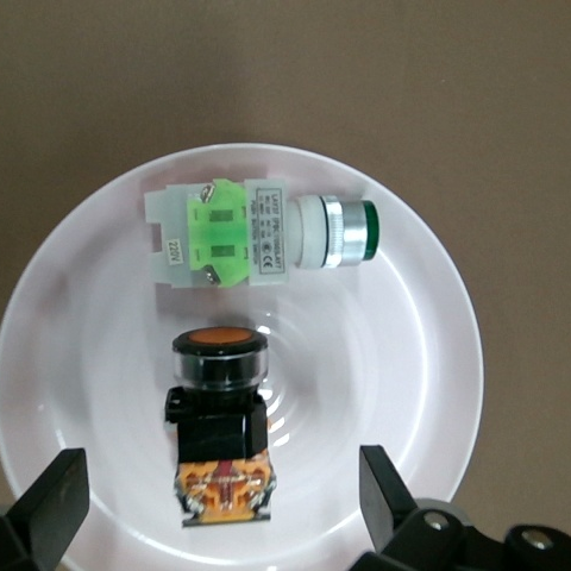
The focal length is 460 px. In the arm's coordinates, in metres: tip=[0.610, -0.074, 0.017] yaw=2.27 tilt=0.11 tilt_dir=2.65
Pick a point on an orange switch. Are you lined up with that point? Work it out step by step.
Orange switch: at (218, 430)
Going straight down, the gripper lands at: (223, 455)
Error right in the image ≈ -0.001 m
Error up in the image ≈ 0.011 m
Image right, in the arm's axes = (cos(yaw), sin(yaw)) = (cos(2.27), sin(2.27)) = (-0.644, 0.765)
Image up, in the arm's axes = (-sin(yaw), cos(yaw)) = (-0.765, -0.644)
Move = error right · image right + error up · image up = -0.001 · (-0.644, 0.765) + 0.011 · (-0.765, -0.644) = (-0.008, -0.008) m
Goal = tip + move = (0.610, -0.074) + (-0.008, -0.008) = (0.602, -0.082) m
Distance to move = √((-0.008)² + (-0.008)²) = 0.011 m
Lined up (within 0.02 m)? 0.011 < 0.02, so yes
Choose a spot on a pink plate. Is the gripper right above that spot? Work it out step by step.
Pink plate: at (62, 345)
Going straight down, the gripper lands at: (223, 455)
Error right in the image ≈ -0.059 m
Error up in the image ≈ 0.038 m
Image right, in the arm's axes = (cos(yaw), sin(yaw)) = (cos(2.27), sin(2.27)) = (-0.644, 0.765)
Image up, in the arm's axes = (-sin(yaw), cos(yaw)) = (-0.765, -0.644)
Move = error right · image right + error up · image up = -0.059 · (-0.644, 0.765) + 0.038 · (-0.765, -0.644) = (0.009, -0.070) m
Goal = tip + move = (0.610, -0.074) + (0.009, -0.070) = (0.619, -0.144) m
Distance to move = √(0.009² + (-0.070)²) = 0.071 m
Lined up (within 0.02 m)? 0.071 ≥ 0.02, so no
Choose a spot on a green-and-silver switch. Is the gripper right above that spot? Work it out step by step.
Green-and-silver switch: at (251, 233)
Going straight down, the gripper lands at: (223, 455)
Error right in the image ≈ 0.011 m
Error up in the image ≈ 0.078 m
Image right, in the arm's axes = (cos(yaw), sin(yaw)) = (cos(2.27), sin(2.27)) = (-0.644, 0.765)
Image up, in the arm's axes = (-sin(yaw), cos(yaw)) = (-0.765, -0.644)
Move = error right · image right + error up · image up = 0.011 · (-0.644, 0.765) + 0.078 · (-0.765, -0.644) = (-0.067, -0.042) m
Goal = tip + move = (0.610, -0.074) + (-0.067, -0.042) = (0.543, -0.116) m
Distance to move = √((-0.067)² + (-0.042)²) = 0.079 m
Lined up (within 0.02 m)? 0.079 ≥ 0.02, so no
